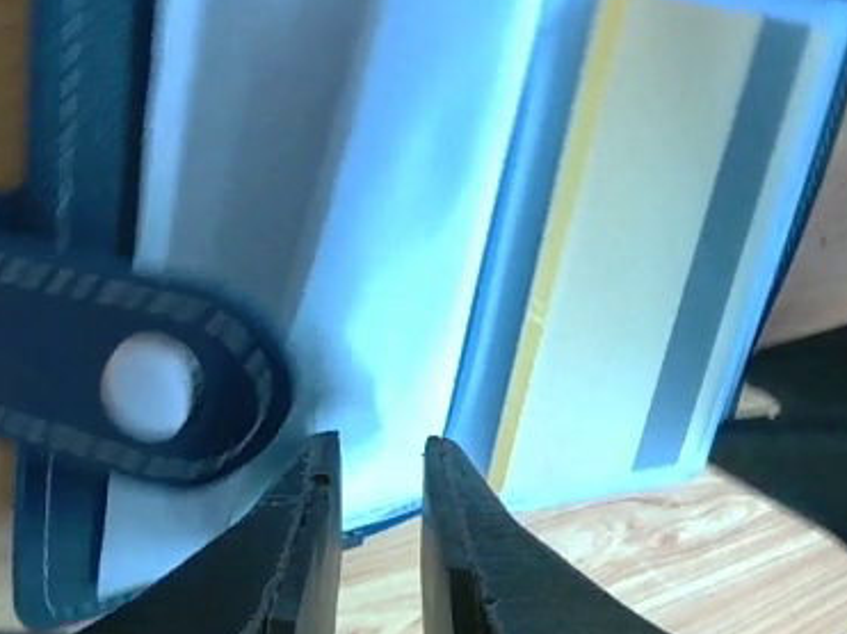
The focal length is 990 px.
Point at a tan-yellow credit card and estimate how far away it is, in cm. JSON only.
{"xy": [695, 71], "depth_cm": 15.7}
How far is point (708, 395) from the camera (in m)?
0.19
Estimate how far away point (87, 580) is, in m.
0.14
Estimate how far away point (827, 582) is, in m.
0.29
